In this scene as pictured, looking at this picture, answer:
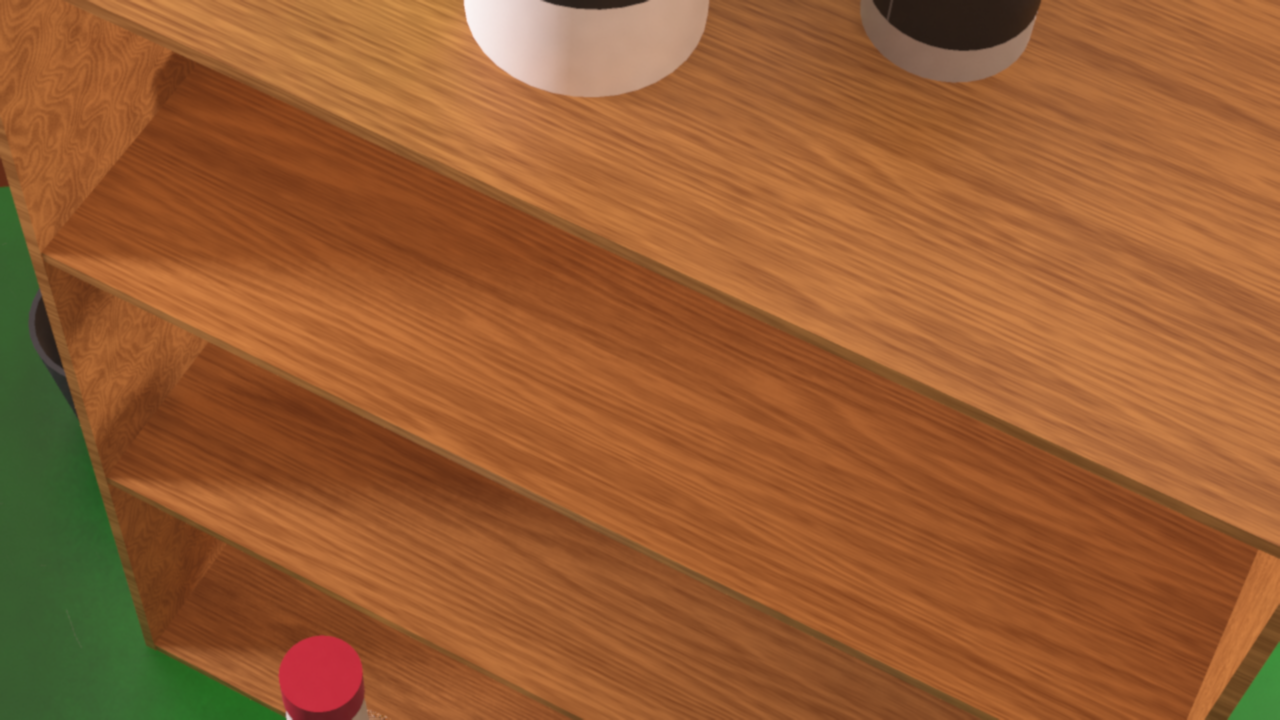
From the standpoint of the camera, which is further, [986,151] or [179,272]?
[179,272]

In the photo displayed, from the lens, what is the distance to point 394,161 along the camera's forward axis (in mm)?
891

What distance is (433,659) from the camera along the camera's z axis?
115.2 centimetres

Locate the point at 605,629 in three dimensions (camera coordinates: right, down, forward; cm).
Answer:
(-1.5, 11.5, 97.7)

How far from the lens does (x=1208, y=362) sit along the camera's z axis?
656mm

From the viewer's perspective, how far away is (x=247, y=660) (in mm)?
1146

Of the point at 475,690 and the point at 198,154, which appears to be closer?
the point at 198,154

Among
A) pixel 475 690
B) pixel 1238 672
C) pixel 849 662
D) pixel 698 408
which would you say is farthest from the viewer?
pixel 475 690

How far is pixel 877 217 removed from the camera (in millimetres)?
677

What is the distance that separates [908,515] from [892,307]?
176 millimetres

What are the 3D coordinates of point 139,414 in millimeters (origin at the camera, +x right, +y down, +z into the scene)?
(-220, 24, 1008)

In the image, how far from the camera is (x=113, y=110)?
34.02 inches

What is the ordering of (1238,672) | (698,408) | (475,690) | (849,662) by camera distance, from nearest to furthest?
(1238,672), (698,408), (849,662), (475,690)

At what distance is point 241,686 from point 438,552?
0.653 feet

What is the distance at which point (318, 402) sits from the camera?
1030mm

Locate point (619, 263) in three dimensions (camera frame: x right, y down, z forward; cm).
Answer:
(-0.8, -3.7, 87.1)

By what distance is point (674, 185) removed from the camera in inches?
26.74

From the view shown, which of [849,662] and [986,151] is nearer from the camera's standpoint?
[986,151]

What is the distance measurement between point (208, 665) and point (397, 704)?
0.318ft

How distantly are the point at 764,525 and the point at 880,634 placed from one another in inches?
2.25

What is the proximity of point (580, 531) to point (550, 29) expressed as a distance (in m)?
0.372

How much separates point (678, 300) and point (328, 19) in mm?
209

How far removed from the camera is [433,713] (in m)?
1.136
